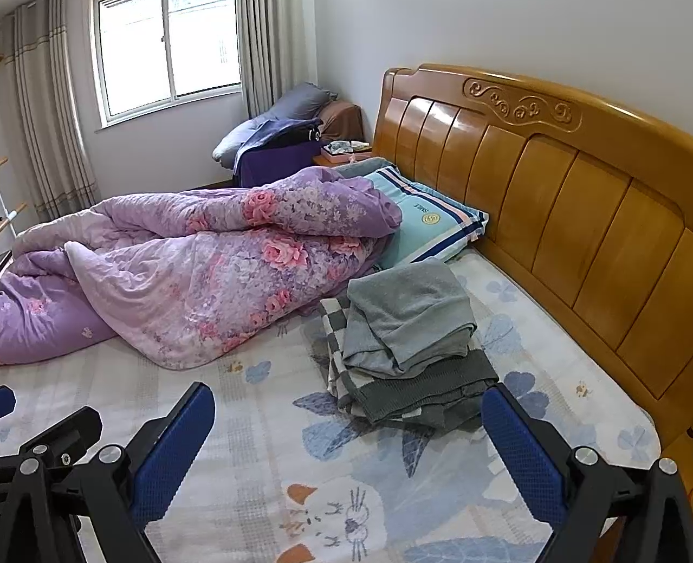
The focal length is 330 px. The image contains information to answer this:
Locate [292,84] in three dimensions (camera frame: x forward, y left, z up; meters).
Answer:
(2.690, 0.499, 1.837)

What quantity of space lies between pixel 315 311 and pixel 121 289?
56.4cm

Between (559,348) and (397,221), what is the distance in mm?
574

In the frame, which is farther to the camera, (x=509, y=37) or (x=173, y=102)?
(x=173, y=102)

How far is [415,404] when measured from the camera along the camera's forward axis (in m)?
0.595

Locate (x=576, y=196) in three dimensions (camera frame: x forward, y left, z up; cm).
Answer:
(68.9, -58.8, 22.1)

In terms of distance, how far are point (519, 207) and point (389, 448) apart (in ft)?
2.470

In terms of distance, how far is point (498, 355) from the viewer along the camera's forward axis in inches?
29.02

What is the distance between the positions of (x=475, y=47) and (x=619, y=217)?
855 mm

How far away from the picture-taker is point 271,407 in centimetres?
66.6

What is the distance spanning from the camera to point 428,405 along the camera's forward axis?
59.6 cm

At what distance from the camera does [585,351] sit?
0.704 m

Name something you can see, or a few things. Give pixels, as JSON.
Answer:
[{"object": "window", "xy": [166, 43]}]

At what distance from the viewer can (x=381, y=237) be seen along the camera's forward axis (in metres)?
1.014

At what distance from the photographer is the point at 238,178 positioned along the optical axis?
6.913 feet

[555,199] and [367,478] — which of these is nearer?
[367,478]

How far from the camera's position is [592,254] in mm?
663

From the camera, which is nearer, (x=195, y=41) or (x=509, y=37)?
(x=509, y=37)
